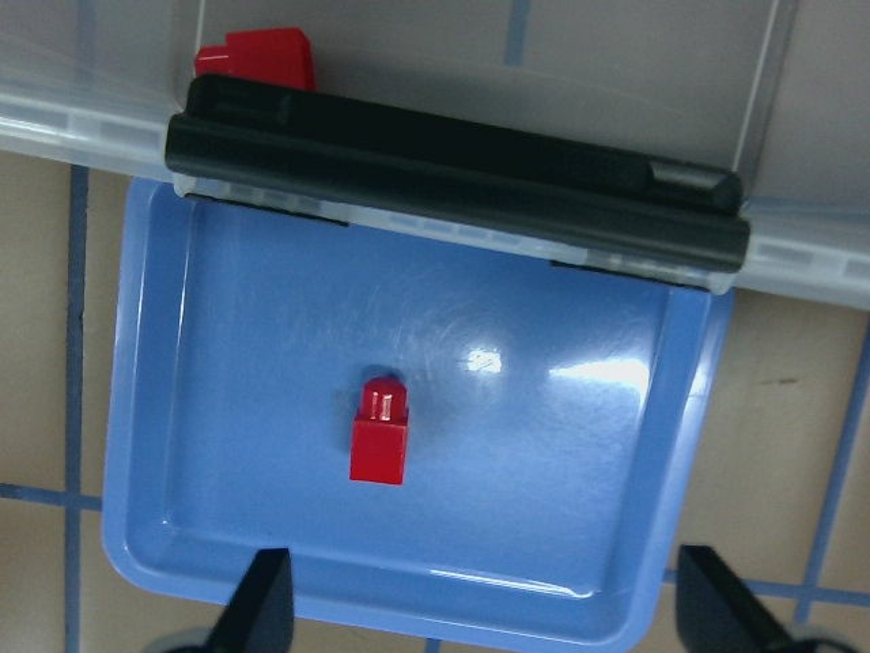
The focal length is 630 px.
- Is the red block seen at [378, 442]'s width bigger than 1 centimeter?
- yes
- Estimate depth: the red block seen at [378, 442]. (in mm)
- approximately 355 millimeters
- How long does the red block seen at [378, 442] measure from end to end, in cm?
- approximately 6.0 centimeters
